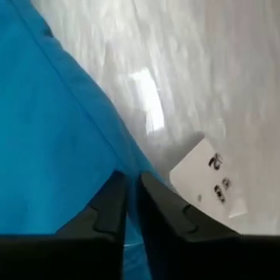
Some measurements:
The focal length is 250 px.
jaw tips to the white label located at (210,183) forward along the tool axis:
2.4 cm.
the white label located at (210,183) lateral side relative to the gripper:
Right.
